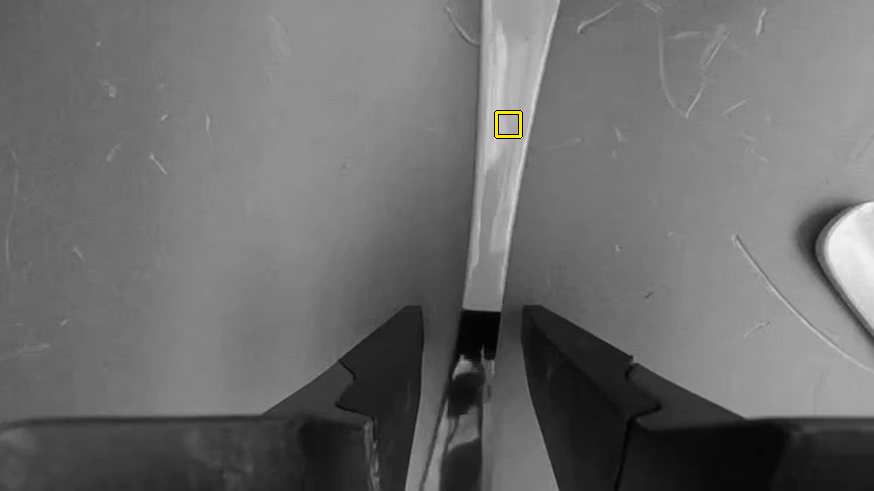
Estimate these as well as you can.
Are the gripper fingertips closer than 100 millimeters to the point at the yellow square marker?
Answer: Yes.
